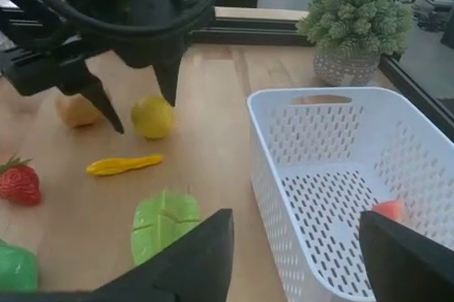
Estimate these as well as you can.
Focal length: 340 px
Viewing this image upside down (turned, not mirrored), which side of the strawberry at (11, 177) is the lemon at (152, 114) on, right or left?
Left.
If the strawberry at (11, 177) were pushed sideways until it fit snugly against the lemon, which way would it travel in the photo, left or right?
Right.
